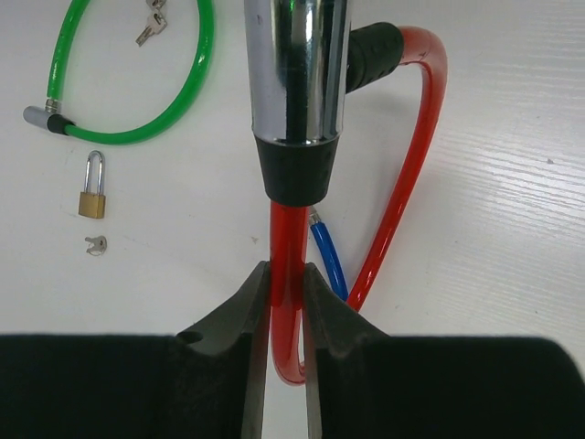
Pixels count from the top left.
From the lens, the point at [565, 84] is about 22.4 cm away.
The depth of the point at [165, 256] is 36.5 cm.
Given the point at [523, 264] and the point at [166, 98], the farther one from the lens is the point at [166, 98].
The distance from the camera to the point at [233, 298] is 10.1 cm.
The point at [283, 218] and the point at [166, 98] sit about 29.0 cm from each other.
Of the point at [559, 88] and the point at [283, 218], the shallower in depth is the point at [283, 218].
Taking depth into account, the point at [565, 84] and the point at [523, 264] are 11.9 cm apart.
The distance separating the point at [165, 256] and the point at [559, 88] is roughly 35.5 cm.
